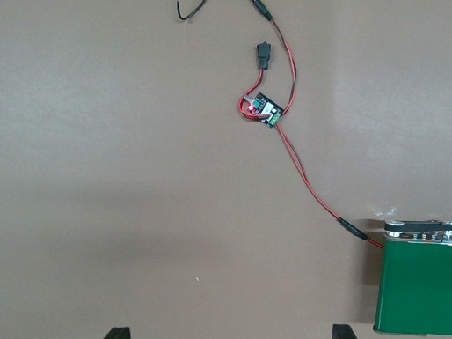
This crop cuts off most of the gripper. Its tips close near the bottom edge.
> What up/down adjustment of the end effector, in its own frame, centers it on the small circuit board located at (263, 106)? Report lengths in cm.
Move 18.4 cm up.
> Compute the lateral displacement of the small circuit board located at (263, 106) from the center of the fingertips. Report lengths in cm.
It comes to 2.3 cm to the right.
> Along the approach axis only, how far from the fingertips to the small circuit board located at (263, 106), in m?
Around 0.392 m forward.
